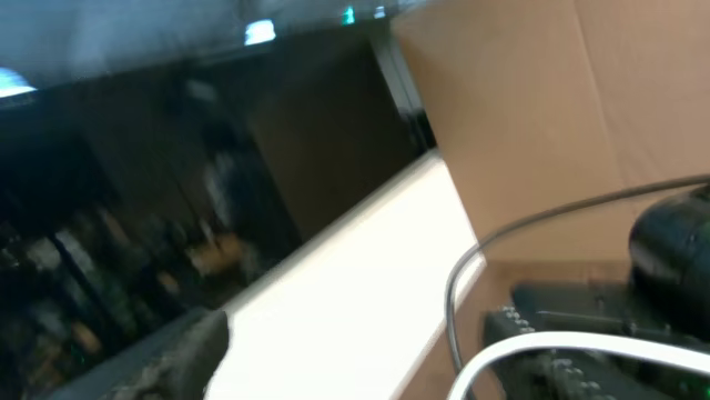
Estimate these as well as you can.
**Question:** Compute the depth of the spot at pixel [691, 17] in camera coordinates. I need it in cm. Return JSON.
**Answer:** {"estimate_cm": 62.4}

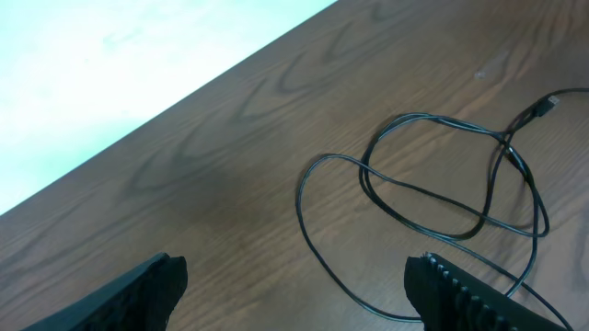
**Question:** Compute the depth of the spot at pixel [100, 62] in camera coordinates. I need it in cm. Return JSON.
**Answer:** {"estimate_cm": 39.6}

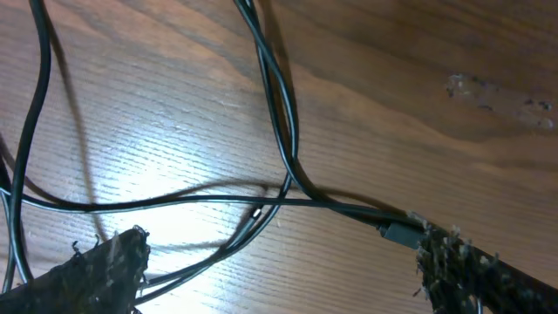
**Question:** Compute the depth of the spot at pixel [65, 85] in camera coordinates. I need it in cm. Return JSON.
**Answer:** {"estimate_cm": 16.2}

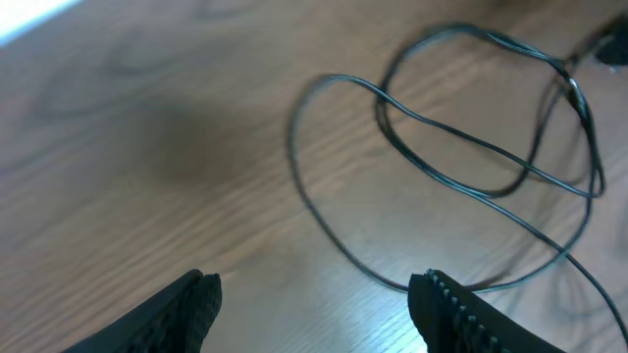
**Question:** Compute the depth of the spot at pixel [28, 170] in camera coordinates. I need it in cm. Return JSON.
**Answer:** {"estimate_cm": 31.3}

